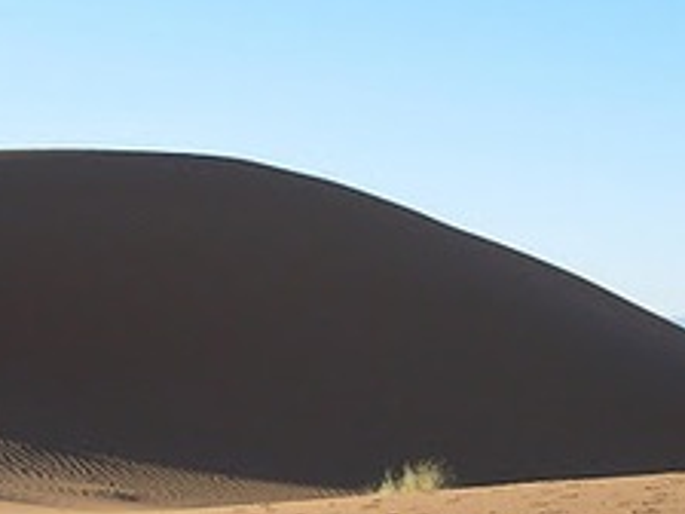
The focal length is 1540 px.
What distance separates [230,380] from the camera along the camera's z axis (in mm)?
30192

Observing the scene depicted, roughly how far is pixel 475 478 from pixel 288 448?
10.8 ft

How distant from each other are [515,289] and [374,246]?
3778 millimetres

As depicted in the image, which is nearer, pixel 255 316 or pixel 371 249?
pixel 255 316

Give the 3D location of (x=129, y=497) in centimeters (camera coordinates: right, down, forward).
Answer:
(-297, 335, 2127)

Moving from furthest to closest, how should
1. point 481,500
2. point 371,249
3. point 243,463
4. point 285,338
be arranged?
point 371,249
point 285,338
point 243,463
point 481,500

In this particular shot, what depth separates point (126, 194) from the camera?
40956 millimetres

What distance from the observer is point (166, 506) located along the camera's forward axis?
20.8m

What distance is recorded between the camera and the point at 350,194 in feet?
149

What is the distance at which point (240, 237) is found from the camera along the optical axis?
3838 centimetres

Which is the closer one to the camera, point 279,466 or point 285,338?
point 279,466

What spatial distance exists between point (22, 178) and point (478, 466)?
752 inches

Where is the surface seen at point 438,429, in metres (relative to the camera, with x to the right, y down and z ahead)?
(1.81, 3.25, 28.88)

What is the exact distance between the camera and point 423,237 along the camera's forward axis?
1674 inches

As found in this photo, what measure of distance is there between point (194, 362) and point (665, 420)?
9594mm

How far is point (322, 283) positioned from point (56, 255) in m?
6.24

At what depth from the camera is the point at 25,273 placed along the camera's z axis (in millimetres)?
33810

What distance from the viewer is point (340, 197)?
4466cm

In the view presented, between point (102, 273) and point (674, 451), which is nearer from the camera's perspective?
point (674, 451)

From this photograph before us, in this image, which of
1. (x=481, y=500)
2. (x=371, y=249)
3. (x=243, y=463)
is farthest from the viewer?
(x=371, y=249)

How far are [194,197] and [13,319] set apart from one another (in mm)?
10558

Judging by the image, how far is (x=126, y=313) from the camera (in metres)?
32.7

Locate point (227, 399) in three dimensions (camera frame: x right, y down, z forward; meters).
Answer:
(-2.19, 2.71, 29.20)
